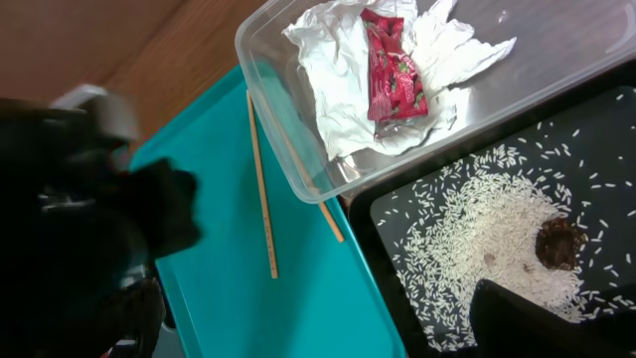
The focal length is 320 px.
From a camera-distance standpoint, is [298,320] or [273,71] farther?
[298,320]

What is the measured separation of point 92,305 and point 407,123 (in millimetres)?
273

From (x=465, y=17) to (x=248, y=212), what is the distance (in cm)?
32.3

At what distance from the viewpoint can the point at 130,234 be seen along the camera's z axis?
203 mm

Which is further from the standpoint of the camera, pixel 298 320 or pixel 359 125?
pixel 298 320

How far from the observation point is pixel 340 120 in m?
0.35

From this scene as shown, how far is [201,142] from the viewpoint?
0.46 m

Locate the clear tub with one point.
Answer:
(566, 40)

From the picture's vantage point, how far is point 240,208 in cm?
42.4

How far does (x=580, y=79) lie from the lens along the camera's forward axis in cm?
25.7

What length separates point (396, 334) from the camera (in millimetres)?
323

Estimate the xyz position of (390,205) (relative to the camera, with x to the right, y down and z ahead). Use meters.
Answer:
(0.079, 0.029, 0.340)

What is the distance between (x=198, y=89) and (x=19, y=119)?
0.35 m

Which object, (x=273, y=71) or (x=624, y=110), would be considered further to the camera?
(x=273, y=71)

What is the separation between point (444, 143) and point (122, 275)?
26.9 cm

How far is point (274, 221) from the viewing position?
1.314ft

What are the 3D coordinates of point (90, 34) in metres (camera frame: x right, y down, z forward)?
(-0.325, -0.208, 0.463)

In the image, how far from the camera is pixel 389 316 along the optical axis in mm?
324

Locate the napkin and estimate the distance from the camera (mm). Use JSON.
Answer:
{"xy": [328, 69], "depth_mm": 352}

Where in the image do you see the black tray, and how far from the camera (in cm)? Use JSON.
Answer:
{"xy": [615, 129], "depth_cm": 25.9}
